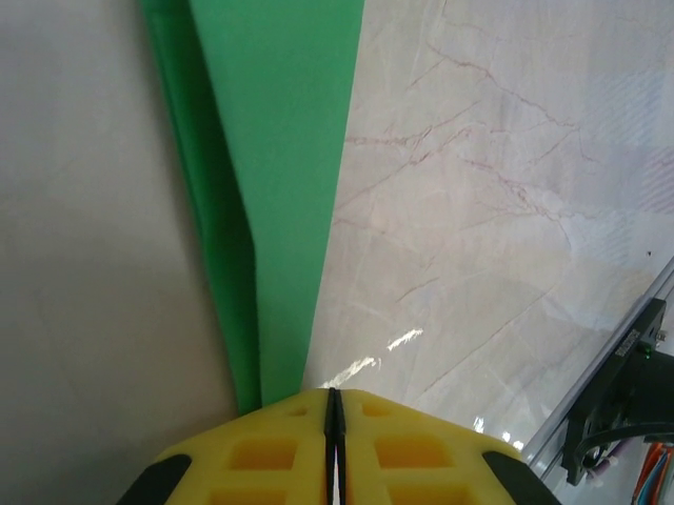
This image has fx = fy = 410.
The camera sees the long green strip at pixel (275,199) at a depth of 6.9 centimetres.
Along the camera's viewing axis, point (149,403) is 6.8 centimetres out.
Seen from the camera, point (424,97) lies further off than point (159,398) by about 2.8 centimetres.
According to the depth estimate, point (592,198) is 19.8 centimetres from the camera.
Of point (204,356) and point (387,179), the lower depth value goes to point (204,356).
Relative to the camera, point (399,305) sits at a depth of 11.0 centimetres.
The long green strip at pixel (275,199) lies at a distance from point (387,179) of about 3.5 centimetres.
